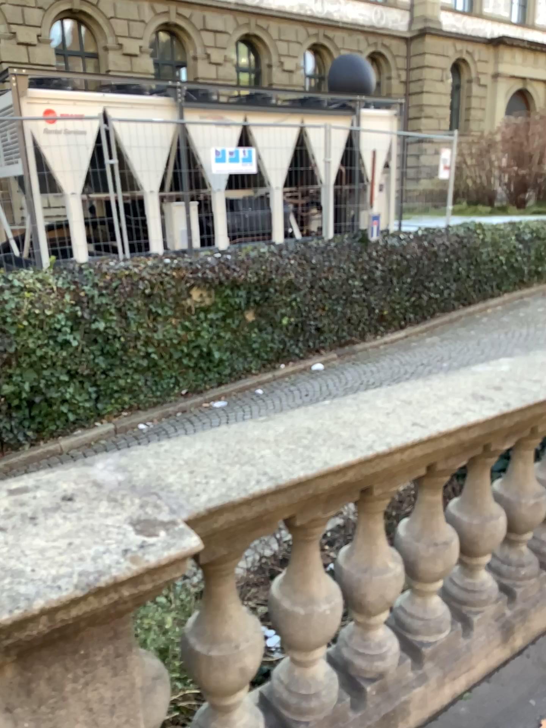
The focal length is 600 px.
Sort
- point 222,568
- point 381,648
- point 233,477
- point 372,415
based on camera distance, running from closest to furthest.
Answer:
point 233,477, point 222,568, point 372,415, point 381,648

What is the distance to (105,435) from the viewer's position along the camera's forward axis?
141 centimetres

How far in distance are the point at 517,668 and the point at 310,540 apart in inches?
47.0

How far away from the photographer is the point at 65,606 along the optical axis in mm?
893

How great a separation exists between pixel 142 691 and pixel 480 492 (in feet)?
4.35

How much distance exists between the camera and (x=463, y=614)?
6.77 feet

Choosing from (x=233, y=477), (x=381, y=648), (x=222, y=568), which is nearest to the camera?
(x=233, y=477)

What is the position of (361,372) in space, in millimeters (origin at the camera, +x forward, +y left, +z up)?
(1933, -288, -53)

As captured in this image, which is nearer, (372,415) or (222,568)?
(222,568)

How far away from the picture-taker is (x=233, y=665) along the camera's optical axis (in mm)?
1385

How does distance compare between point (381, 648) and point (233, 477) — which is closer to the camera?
point (233, 477)

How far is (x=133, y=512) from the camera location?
1064 mm

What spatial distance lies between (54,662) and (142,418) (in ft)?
2.10

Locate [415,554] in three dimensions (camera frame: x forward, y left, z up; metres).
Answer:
(1.86, -0.45, -0.62)

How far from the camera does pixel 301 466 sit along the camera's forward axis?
1265 mm

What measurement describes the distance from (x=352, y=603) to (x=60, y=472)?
0.95 metres

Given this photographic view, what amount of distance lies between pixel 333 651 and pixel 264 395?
2.48 ft

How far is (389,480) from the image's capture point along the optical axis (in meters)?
1.56

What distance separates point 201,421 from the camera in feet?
4.95

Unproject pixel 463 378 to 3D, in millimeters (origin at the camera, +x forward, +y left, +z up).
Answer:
(1857, -594, -69)

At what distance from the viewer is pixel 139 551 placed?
96 cm

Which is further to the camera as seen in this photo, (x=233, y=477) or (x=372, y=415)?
(x=372, y=415)

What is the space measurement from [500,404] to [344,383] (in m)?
0.45
